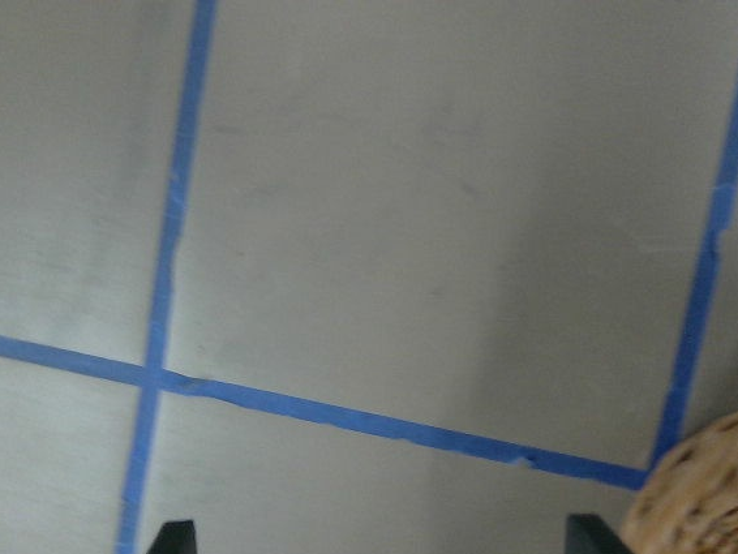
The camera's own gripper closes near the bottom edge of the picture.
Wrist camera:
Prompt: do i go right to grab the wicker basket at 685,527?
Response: yes

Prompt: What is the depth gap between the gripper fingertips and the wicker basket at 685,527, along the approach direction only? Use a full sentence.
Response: Projected onto the approach axis, the distance from the fingertips to the wicker basket at 685,527 comes to 0.042m.

